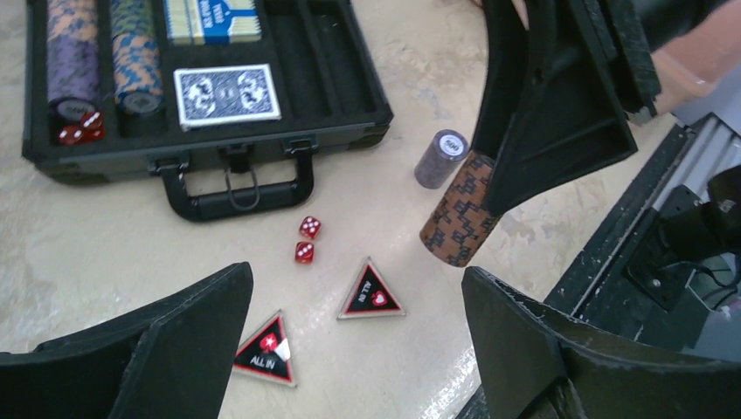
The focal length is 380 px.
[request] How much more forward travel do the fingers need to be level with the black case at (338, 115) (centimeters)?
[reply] Approx. 25.8 cm.
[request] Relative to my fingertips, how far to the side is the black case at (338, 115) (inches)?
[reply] Left by 1.2 in.
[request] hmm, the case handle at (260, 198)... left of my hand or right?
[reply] Left.
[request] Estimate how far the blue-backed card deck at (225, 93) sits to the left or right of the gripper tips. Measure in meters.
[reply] Left by 0.139 m.
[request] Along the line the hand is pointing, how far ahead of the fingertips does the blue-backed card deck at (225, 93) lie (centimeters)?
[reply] Approx. 24.8 cm.
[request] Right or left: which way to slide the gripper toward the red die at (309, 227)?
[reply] Left.
